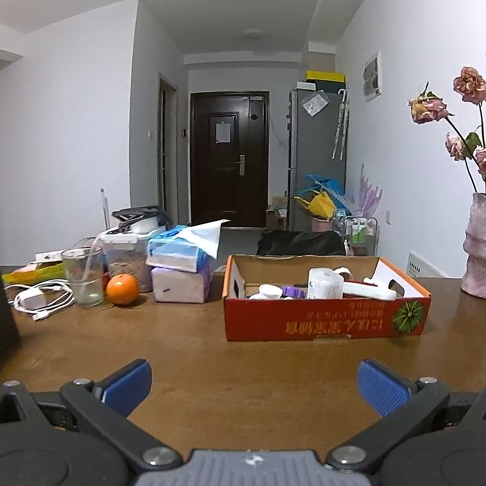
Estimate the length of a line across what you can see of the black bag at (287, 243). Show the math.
Actual size ≈ 46.0 cm
Edges: (258, 243), (343, 243)
Size in the image = 343 - 258 = 85 px
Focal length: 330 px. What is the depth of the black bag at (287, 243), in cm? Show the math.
Distance from the camera = focal length · actual size / size in the image = 330 · 46.0 / 85 = 178.6 cm
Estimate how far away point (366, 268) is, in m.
0.67
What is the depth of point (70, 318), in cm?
51.8
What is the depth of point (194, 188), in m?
4.69
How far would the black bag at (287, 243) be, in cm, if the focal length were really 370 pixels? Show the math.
Distance from the camera = focal length · actual size / size in the image = 370 · 46.0 / 85 = 200.2 cm
